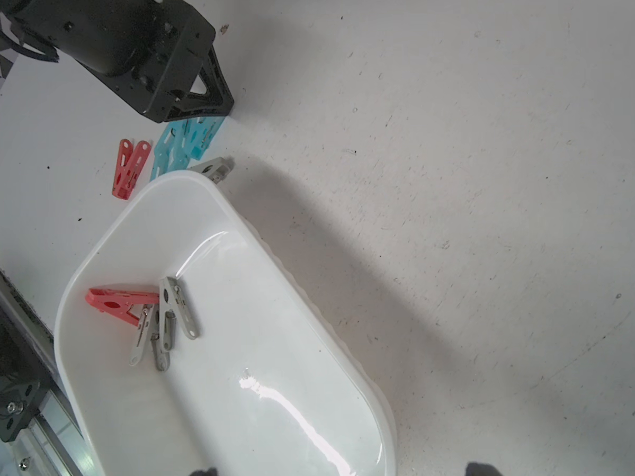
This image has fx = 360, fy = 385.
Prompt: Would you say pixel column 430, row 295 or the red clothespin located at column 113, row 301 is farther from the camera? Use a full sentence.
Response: Measured from the camera, the farther of pixel column 430, row 295 and the red clothespin located at column 113, row 301 is the red clothespin located at column 113, row 301.

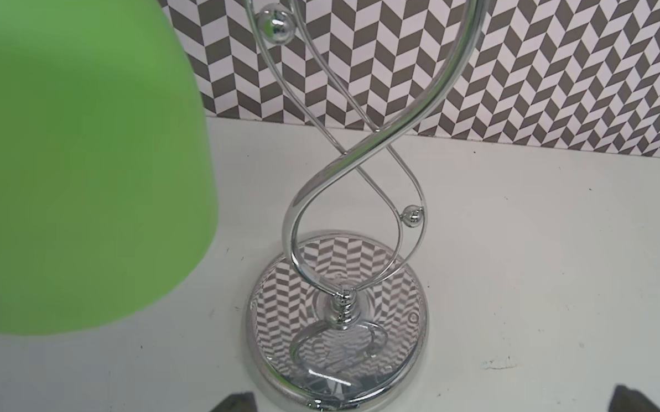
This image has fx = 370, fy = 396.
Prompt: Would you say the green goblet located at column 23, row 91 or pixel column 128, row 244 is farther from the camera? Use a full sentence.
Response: Measured from the camera, the farther of the green goblet located at column 23, row 91 and pixel column 128, row 244 is pixel column 128, row 244.

